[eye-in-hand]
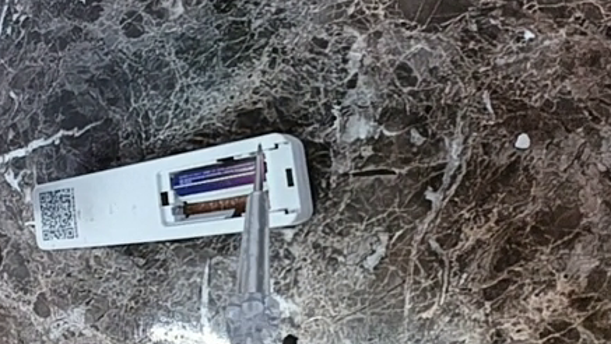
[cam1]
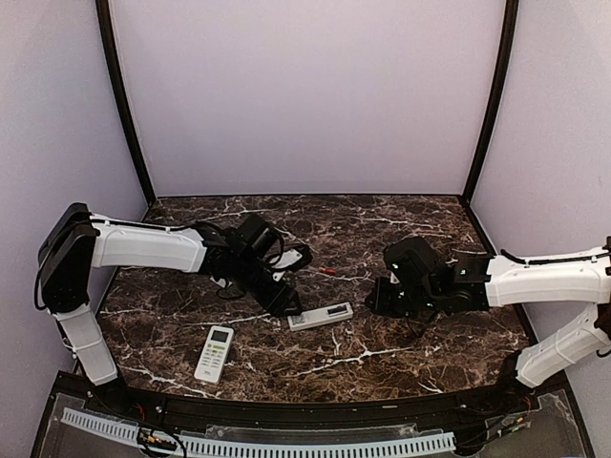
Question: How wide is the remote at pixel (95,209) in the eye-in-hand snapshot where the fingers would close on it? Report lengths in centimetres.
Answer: 3.5

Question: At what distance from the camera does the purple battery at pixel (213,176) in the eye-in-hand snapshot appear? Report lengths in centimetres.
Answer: 19.1

